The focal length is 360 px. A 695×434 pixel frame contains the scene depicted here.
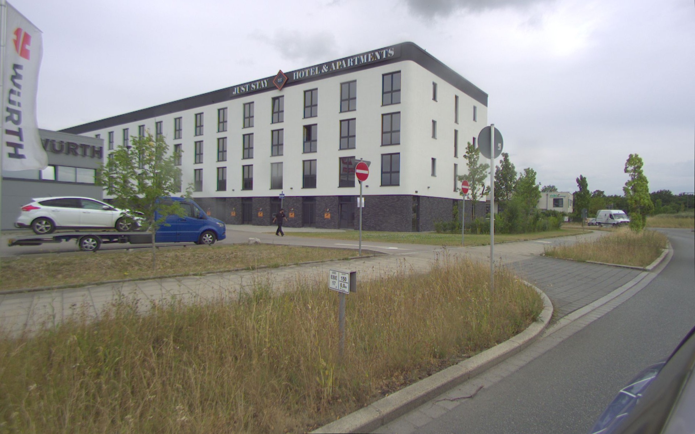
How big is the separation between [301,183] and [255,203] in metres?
6.29

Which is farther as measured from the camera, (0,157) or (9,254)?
(9,254)

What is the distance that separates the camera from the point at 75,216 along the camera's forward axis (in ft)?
46.3

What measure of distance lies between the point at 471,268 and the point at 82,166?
1139 inches

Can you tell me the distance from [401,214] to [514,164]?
38.5 ft

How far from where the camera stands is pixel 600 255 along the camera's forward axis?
11329mm

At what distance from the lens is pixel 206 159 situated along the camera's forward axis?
4108 cm

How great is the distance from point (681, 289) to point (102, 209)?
1827 cm

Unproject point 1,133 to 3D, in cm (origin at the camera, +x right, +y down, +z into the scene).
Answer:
(-808, -180, 850)

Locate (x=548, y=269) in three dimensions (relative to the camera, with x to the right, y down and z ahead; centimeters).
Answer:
(535, 142, 936)

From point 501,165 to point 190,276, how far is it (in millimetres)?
30202

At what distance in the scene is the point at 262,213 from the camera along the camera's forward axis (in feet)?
119

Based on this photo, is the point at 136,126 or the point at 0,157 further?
the point at 136,126

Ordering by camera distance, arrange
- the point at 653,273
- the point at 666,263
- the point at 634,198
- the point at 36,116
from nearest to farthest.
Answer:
the point at 653,273 < the point at 36,116 < the point at 666,263 < the point at 634,198

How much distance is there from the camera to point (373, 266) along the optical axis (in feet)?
29.2

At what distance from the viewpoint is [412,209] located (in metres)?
28.4

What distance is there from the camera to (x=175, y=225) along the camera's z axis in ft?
52.8

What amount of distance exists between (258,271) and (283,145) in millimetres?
28263

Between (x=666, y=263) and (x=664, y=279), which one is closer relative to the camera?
(x=664, y=279)

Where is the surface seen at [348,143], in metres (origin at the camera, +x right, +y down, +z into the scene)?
(0.52, -5.82, 31.30)

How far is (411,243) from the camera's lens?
613 inches

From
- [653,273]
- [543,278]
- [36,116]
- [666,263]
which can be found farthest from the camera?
[666,263]

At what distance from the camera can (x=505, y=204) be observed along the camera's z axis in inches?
1220
